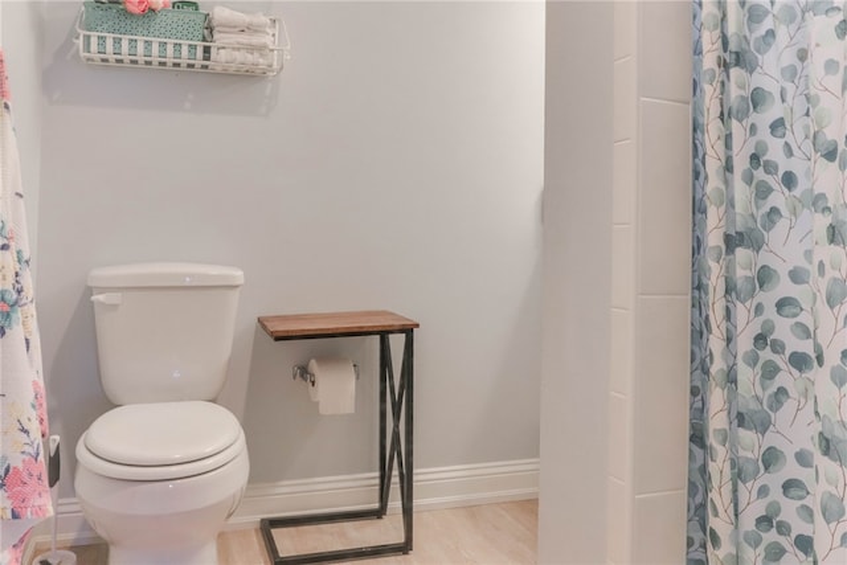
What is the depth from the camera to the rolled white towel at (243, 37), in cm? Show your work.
Edge pixels: (212, 37), (275, 40)
Real size across the line of sight ≈ 21.2 cm
Size in the image = √((275 − 212)² + (40 − 37)²) = 63 px
Focal length ≈ 650 px
Distance from the camera = focal length × real size ÷ size in the image = 650 × 21.2 ÷ 63 = 218.7 cm
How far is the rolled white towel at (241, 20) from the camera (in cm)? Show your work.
Edge pixels: (210, 16), (272, 22)
Real size across the line of sight ≈ 20.9 cm
Size in the image = √((272 − 210)² + (22 − 16)²) = 62 px
Distance from the camera = focal length × real size ÷ size in the image = 650 × 20.9 ÷ 62 = 219.1 cm
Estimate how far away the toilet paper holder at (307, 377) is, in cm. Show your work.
Edge pixels: (291, 374), (359, 373)
Real size across the line of sight ≈ 24.8 cm
Size in the image = √((359 − 291)² + (374 − 373)²) = 68 px
Distance from the camera = focal length × real size ÷ size in the image = 650 × 24.8 ÷ 68 = 237.1 cm
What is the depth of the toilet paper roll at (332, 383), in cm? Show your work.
Edge pixels: (330, 358), (330, 415)
Real size across the line of sight ≈ 19.2 cm
Size in the image = 415 − 358 = 57 px
Distance from the camera = focal length × real size ÷ size in the image = 650 × 19.2 ÷ 57 = 218.9 cm
